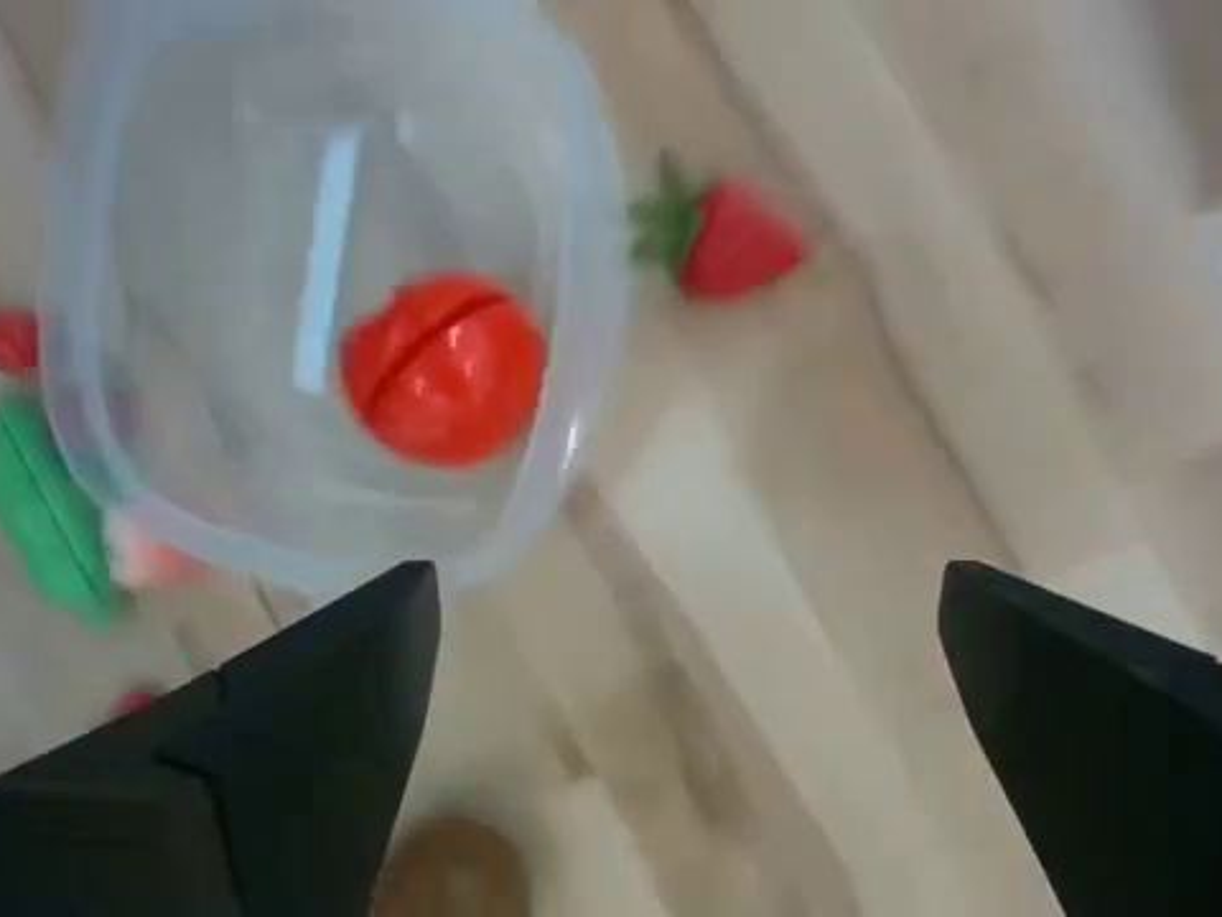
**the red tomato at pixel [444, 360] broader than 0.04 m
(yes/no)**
yes

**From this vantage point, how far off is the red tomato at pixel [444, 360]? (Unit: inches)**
8.2 in

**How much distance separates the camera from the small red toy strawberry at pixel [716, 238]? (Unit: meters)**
0.235 m

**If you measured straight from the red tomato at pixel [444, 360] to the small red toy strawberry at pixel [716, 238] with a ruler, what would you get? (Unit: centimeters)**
8.5 cm

